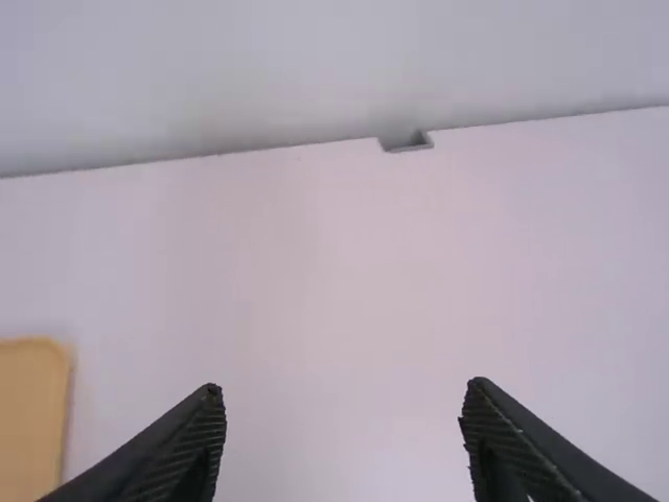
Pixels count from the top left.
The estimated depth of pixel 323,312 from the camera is 356 millimetres.
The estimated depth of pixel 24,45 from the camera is 344 millimetres.
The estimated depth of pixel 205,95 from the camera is 423 millimetres.
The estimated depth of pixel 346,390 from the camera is 319 millimetres.
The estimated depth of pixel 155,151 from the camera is 458 millimetres.
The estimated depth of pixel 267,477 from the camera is 279 millimetres.
